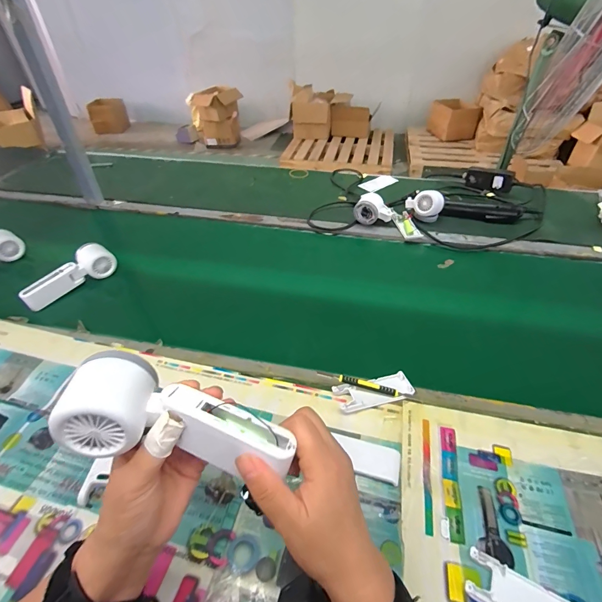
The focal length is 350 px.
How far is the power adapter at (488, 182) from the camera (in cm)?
94.2
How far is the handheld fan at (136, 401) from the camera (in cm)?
25.0
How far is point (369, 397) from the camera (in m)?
0.46
